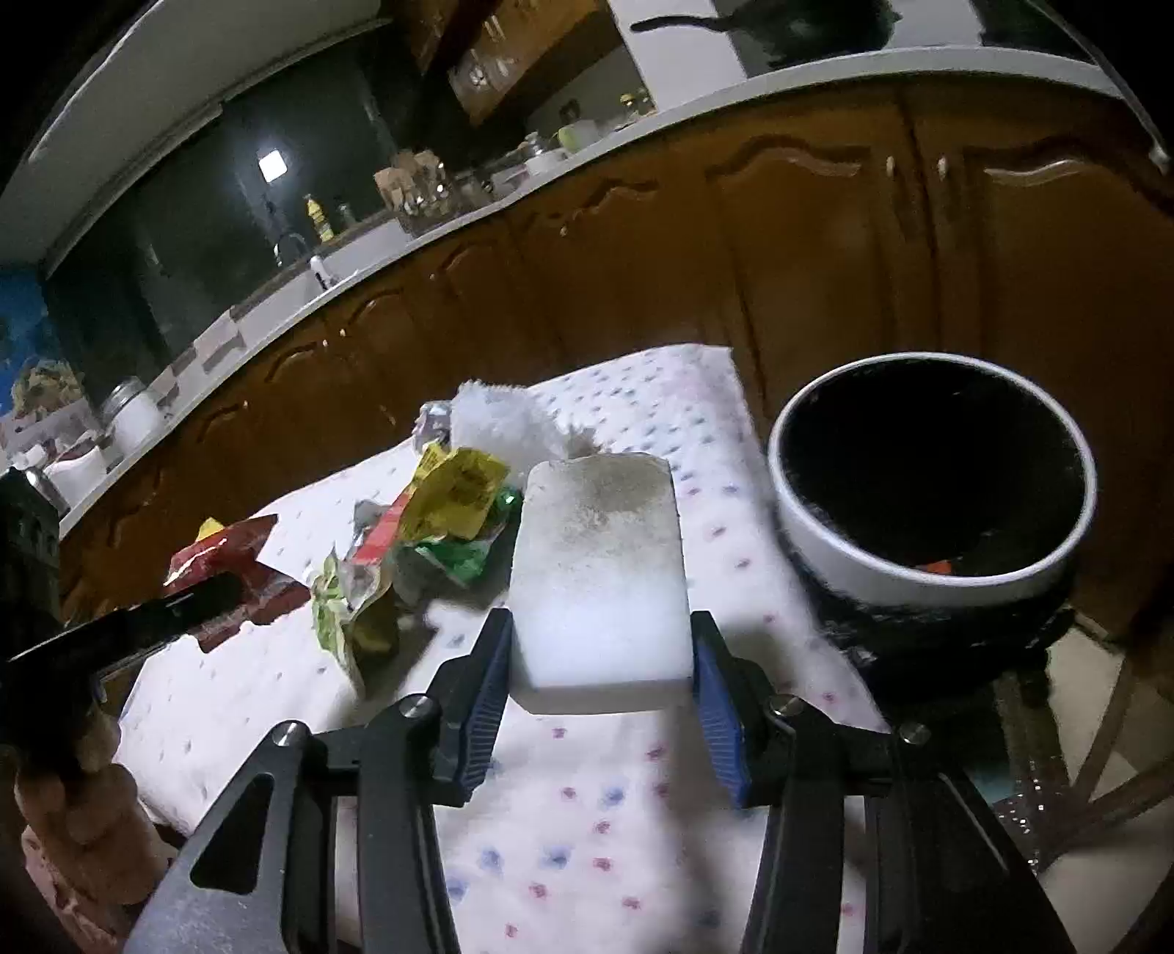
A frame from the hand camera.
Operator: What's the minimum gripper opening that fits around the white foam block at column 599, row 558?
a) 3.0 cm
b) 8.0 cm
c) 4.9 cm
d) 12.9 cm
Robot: c
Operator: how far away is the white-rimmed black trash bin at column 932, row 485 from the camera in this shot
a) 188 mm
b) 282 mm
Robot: b
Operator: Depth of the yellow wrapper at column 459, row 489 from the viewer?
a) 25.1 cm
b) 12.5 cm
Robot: a
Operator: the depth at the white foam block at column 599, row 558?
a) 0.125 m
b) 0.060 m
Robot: a
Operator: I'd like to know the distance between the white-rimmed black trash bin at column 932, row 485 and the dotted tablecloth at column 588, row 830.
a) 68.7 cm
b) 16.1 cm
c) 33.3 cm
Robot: c
